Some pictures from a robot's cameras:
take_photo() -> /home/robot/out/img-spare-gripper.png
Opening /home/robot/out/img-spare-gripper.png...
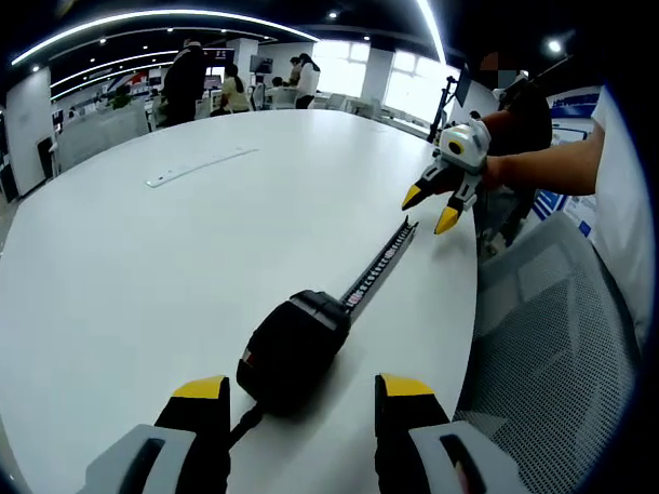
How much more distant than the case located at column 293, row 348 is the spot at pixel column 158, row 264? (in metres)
0.105
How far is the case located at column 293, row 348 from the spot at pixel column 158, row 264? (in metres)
0.214
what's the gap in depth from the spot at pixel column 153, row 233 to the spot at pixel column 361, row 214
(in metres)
0.137
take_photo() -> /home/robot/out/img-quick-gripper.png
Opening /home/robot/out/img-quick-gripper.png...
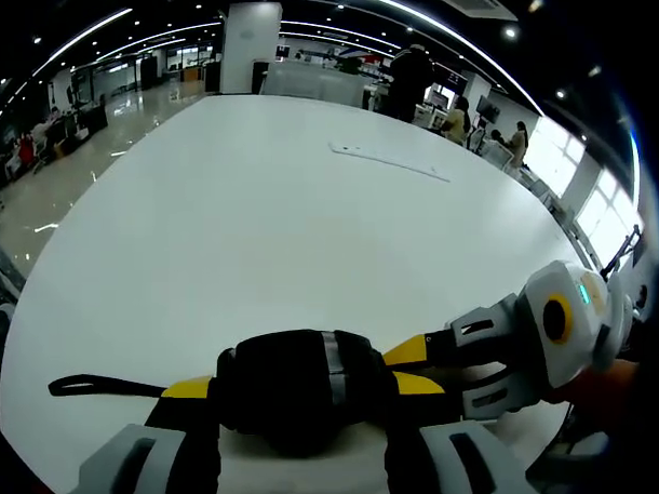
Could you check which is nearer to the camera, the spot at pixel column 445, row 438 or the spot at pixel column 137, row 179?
spot at pixel column 445, row 438
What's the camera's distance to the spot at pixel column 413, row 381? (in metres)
0.088
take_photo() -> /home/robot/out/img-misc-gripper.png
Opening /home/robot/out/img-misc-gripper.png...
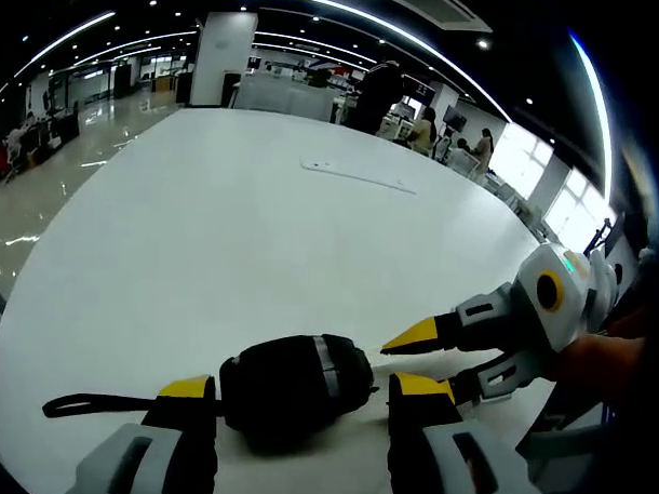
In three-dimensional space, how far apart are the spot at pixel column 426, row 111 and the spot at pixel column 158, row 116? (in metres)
4.242
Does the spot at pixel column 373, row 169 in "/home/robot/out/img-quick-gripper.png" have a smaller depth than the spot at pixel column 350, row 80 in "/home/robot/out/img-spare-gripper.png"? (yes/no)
yes
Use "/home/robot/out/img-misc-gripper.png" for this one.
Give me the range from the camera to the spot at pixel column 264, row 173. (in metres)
0.386
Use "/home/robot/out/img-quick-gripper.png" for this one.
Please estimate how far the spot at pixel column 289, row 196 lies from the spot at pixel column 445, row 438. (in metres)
0.283
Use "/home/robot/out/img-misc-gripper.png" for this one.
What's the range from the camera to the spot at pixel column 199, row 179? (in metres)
0.316
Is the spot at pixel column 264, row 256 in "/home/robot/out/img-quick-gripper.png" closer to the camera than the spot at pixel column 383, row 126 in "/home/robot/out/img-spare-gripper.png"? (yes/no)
yes
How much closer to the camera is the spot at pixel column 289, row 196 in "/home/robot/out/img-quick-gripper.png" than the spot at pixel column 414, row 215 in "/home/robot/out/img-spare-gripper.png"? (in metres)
0.152
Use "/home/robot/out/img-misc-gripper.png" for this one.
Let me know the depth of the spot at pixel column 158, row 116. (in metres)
2.585
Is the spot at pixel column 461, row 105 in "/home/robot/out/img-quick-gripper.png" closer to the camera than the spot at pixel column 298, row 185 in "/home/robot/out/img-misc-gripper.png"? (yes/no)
no
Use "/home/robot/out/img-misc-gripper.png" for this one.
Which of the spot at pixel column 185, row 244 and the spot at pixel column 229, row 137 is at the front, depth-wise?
spot at pixel column 185, row 244
